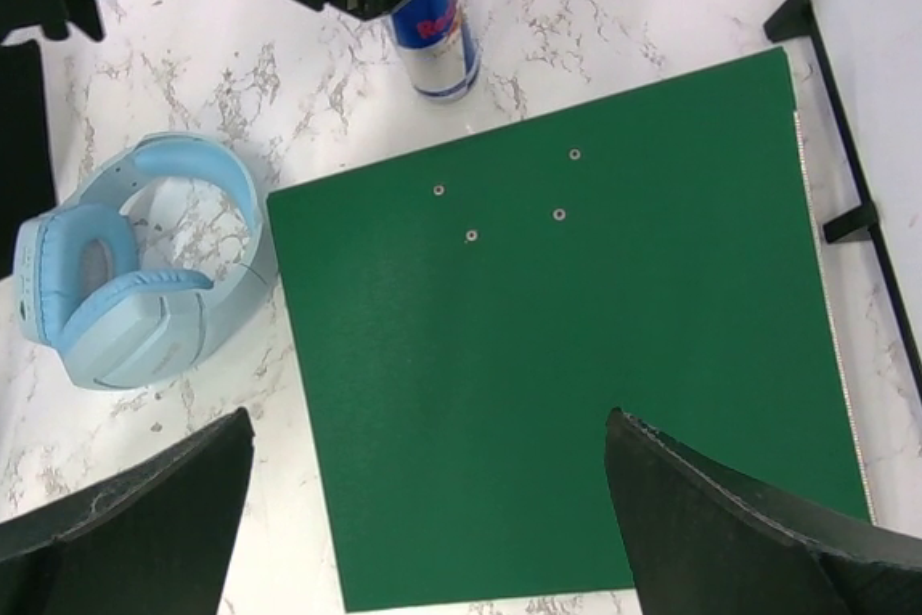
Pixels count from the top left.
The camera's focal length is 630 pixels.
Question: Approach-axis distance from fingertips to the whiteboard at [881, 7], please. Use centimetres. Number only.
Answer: 27.9

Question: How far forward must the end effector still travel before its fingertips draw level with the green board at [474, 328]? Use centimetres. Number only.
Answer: 17.4

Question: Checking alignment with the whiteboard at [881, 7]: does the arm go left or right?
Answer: right

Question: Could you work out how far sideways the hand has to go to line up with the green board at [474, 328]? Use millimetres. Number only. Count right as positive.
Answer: 28

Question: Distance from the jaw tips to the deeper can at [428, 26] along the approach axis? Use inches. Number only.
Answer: 13.0

